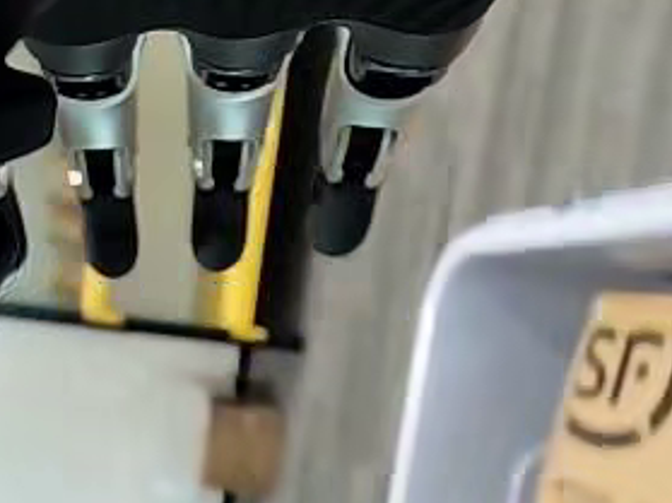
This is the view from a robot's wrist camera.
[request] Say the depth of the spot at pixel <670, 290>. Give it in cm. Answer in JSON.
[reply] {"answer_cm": 42.7}
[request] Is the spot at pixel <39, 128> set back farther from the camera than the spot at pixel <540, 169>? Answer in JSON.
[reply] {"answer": false}
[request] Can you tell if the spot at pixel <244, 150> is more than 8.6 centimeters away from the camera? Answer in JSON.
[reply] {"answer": true}
